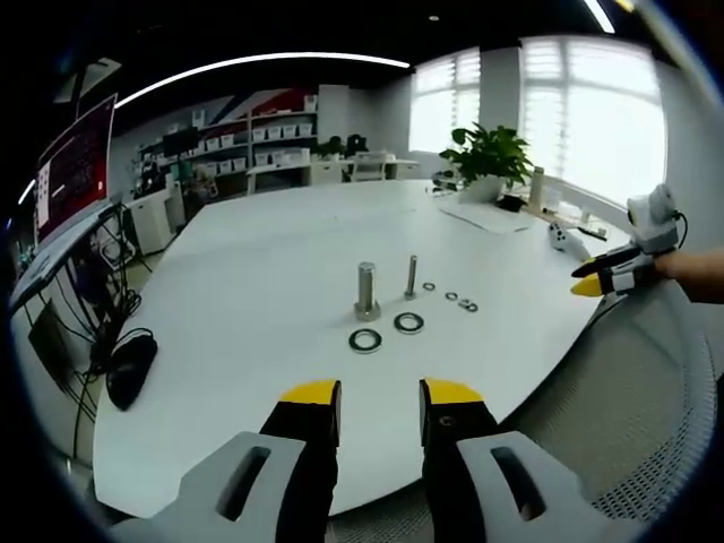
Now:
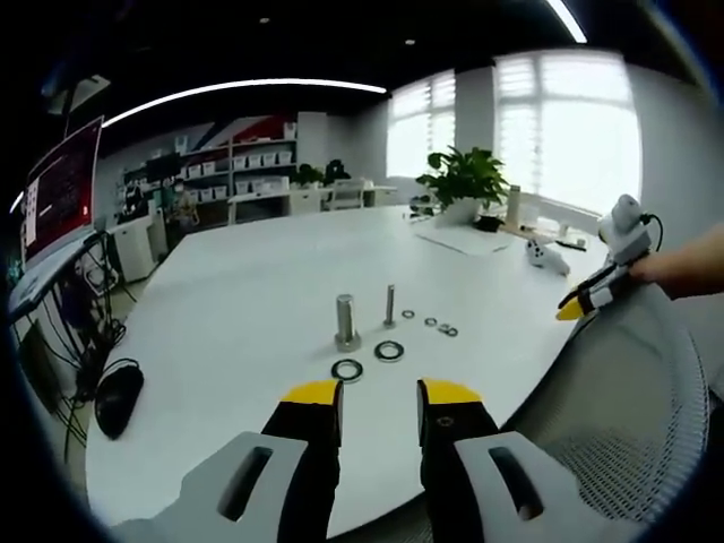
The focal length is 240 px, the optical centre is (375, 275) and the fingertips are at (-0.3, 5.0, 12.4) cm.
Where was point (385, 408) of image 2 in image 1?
[401, 382]
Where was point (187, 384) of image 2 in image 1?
[201, 354]
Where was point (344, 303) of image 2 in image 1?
[366, 271]
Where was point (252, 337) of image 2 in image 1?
[270, 305]
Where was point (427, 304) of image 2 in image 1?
[448, 278]
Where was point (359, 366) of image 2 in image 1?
[377, 336]
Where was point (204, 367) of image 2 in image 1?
[219, 336]
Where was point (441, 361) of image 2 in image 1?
[460, 337]
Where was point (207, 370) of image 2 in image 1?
[222, 340]
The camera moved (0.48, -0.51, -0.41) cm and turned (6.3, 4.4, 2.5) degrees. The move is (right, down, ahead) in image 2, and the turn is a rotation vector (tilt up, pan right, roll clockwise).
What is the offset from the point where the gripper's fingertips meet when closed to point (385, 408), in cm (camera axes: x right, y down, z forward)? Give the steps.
Same point in image 1: (401, 382)
Lens distortion: too large to triangulate
Estimated depth: about 20.1 cm
Right of the camera: about 0.9 cm
Down from the camera: about 12.6 cm
From the fingertips = (right, down, depth) - fingertips = (0.9, 12.6, 20.1) - (-0.3, 5.0, 12.4) = (1.2, 7.6, 7.7) cm
Is that point where the fingertips would close? no
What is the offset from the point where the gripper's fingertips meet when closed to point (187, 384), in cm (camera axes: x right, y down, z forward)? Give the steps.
Same point in image 1: (201, 354)
Lens distortion: too large to triangulate
Estimated depth: about 19.2 cm
Right of the camera: about -21.9 cm
Down from the camera: about 12.7 cm
From the fingertips = (right, down, depth) - fingertips = (-21.9, 12.7, 19.2) - (-0.3, 5.0, 12.4) = (-21.6, 7.7, 6.8) cm
Is that point where the fingertips would close? no
